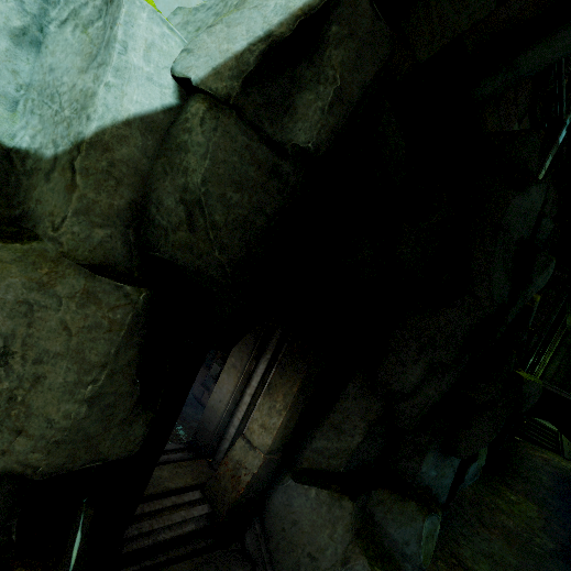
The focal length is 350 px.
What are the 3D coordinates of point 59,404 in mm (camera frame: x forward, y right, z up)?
(2403, -1535, -815)

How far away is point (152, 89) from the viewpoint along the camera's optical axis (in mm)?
2424

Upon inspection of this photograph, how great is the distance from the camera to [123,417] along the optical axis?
2.80 m

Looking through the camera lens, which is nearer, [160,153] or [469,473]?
[160,153]

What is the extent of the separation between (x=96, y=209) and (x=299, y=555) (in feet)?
20.5

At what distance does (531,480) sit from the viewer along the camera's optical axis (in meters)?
16.2

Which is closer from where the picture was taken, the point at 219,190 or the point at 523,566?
the point at 219,190

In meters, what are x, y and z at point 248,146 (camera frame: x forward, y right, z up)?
(2.43, -0.25, 0.93)

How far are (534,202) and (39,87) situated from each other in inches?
242

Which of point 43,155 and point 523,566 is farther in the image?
point 523,566

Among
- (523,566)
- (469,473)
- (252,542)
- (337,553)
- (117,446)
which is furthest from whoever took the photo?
(523,566)

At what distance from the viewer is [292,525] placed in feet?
19.6

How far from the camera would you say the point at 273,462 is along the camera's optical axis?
6086mm

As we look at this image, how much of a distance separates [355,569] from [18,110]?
7.03 m

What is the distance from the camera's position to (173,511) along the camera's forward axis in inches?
217

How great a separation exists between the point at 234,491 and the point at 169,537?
44.8 inches

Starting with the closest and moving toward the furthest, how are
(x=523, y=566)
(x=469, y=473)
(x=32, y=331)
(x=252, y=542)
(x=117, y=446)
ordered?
1. (x=32, y=331)
2. (x=117, y=446)
3. (x=252, y=542)
4. (x=469, y=473)
5. (x=523, y=566)

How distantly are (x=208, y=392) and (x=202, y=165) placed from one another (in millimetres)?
7395

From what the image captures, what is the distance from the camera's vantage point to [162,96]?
2.46m

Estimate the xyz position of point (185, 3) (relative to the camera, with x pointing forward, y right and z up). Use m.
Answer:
(2.71, -0.73, 2.05)

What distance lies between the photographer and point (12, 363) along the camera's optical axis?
227cm

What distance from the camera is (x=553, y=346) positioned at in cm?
2271

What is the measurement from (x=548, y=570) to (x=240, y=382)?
36.7ft
